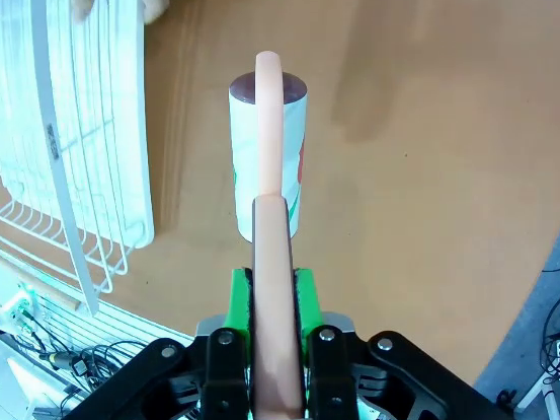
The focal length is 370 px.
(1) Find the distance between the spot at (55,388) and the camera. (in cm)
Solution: It's about 90 centimetres away.
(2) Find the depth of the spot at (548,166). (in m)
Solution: I'd say 0.29 metres.
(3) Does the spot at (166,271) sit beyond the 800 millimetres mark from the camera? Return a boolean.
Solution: false
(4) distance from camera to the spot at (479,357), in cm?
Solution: I'd estimate 39 centimetres.
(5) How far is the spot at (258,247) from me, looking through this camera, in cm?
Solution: Roughly 15 centimetres from the viewpoint.
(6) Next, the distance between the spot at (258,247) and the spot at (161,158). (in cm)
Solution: Roughly 30 centimetres.
